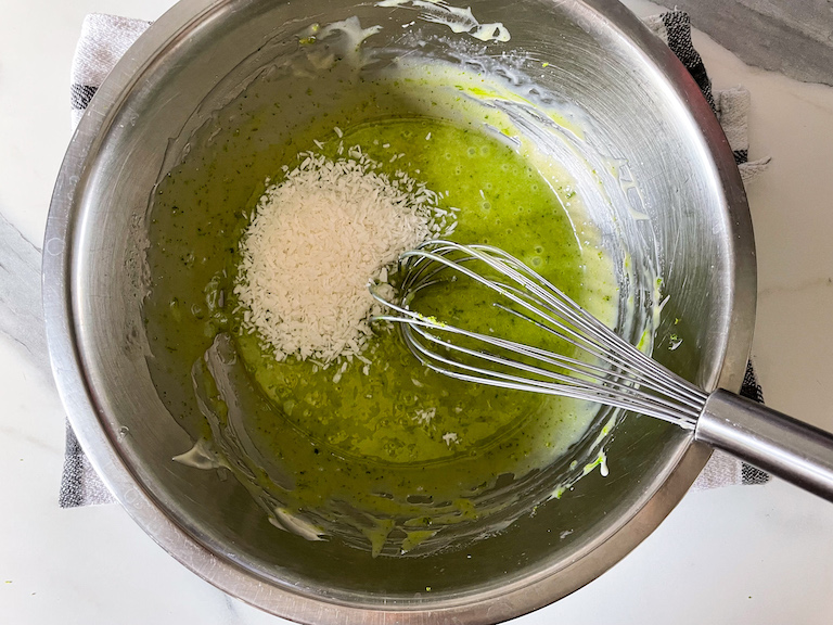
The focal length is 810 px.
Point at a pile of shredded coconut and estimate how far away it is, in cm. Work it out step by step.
Location: (328, 253)
Endpoints: (263, 340), (397, 173)
Size in the image = sqrt((397 - 263)**2 + (340 - 173)**2) = 214 px
True size ~ 9.7 cm
Distance = focal length * true size / size in the image = 810 * 9.7 / 214 = 36.7 cm
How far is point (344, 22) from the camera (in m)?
0.335
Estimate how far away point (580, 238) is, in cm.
37.7
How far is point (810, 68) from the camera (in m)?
0.364
